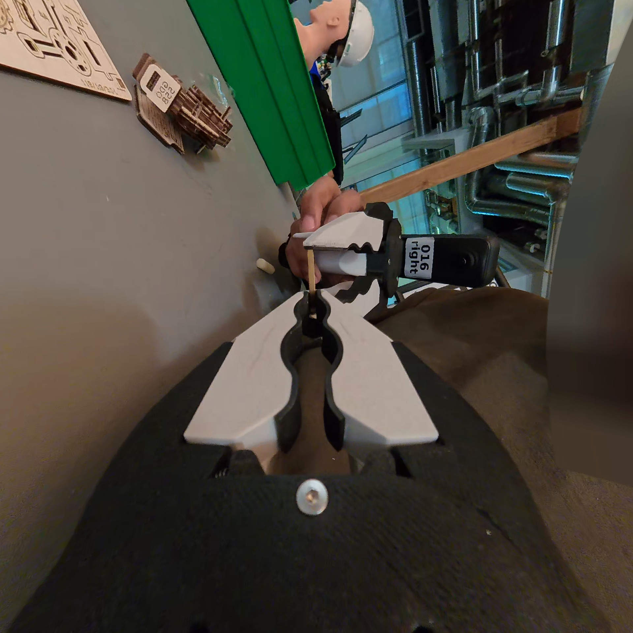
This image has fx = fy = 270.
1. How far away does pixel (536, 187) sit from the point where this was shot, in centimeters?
Roughly 236.7 cm.
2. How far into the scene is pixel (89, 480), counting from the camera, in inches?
Roughly 3.3 in.
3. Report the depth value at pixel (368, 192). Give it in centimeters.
Roughly 260.8 cm.
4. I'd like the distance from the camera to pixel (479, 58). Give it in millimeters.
Roughly 3293 mm.
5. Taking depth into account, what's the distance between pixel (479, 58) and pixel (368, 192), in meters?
Roughly 2.580 m.
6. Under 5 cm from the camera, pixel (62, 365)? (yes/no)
No.
